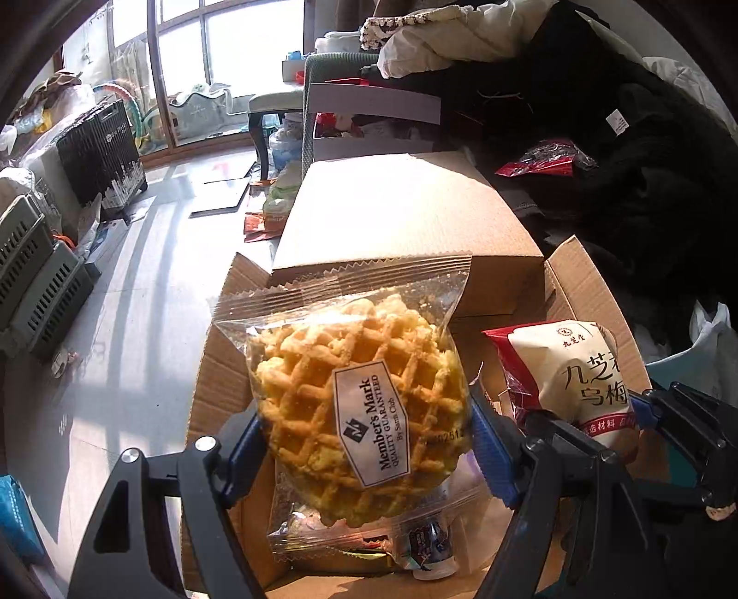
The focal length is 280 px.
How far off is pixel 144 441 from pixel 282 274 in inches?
27.60

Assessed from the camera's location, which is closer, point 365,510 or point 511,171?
point 365,510

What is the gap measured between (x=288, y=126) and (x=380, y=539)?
56.14 inches

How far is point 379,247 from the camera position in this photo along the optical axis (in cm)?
21.8

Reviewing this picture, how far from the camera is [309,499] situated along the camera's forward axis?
0.08 m

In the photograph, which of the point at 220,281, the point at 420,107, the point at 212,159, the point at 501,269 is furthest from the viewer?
the point at 212,159

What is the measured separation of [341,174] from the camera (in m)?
0.32

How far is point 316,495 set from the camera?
7.8 cm

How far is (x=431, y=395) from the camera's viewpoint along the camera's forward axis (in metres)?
0.09

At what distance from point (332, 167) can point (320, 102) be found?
0.513 ft

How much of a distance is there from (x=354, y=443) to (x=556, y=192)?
322mm

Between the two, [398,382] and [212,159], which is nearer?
[398,382]

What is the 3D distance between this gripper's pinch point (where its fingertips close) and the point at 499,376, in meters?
0.16

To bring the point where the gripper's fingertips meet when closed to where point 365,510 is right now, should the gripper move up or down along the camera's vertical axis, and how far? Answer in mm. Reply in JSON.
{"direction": "down", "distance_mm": 31}

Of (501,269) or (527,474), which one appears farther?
(501,269)

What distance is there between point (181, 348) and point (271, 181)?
77.7cm

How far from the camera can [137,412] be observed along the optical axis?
547mm

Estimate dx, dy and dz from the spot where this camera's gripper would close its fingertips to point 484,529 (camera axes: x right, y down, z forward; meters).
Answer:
(0.082, 0.119, 0.013)

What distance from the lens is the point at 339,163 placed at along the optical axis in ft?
1.15

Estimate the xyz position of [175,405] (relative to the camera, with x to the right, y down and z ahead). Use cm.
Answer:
(-50.0, 24.1, 58.1)

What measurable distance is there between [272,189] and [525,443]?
1080mm

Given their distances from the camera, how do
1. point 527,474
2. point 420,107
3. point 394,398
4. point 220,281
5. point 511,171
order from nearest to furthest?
1. point 527,474
2. point 394,398
3. point 511,171
4. point 420,107
5. point 220,281

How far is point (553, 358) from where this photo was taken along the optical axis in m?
0.10

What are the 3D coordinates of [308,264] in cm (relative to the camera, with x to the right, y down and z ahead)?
(-4.6, -3.7, 21.0)

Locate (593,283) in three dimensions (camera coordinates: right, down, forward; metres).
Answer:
(0.162, -0.021, 0.156)

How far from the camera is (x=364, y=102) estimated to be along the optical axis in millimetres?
371

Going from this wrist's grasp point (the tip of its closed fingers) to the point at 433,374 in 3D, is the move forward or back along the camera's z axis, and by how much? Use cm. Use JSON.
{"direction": "back", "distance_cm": 3.7}
